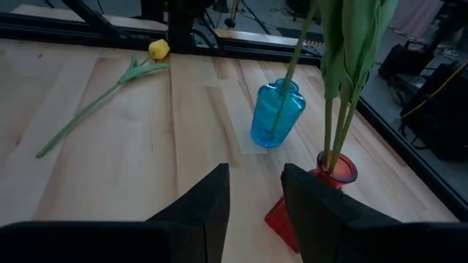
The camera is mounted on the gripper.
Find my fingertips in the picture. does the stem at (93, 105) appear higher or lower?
higher
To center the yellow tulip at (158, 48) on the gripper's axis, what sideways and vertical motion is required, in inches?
left by 6.6, up by 1.8
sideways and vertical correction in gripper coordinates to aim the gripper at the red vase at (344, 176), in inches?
right by 3.2, down by 2.0
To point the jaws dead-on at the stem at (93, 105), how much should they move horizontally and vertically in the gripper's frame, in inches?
left by 8.9, down by 1.2
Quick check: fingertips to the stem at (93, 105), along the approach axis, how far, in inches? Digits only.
9.8
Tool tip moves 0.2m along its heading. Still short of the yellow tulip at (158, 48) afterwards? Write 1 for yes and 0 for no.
1
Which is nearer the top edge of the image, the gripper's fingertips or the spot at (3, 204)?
the gripper's fingertips
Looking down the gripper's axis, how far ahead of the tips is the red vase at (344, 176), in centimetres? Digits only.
8.2
